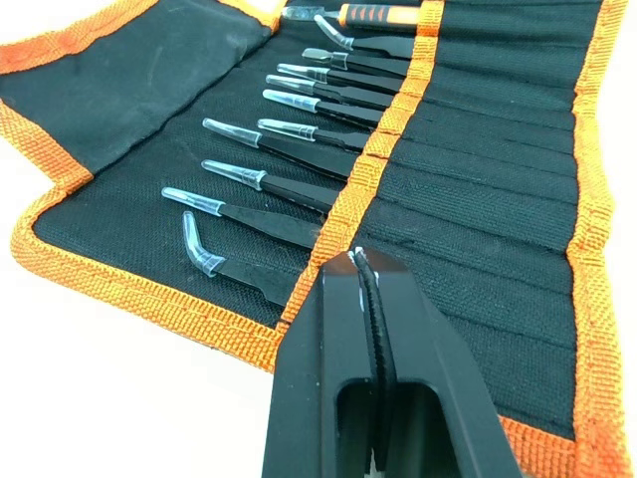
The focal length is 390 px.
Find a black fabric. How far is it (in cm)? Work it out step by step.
Location: (474, 206)
Edges: (369, 207), (575, 219)
Size in the image = sqrt((575 - 369)**2 + (219 - 207)**2) = 206 px
Actual size ~ 5.9 cm
Depth = focal length * actual size / size in the image = 390 * 5.9 / 206 = 11.2 cm
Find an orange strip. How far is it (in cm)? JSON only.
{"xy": [602, 455], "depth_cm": 7.4}
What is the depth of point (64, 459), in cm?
8.4
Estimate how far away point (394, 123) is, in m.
0.14
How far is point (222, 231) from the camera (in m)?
0.12
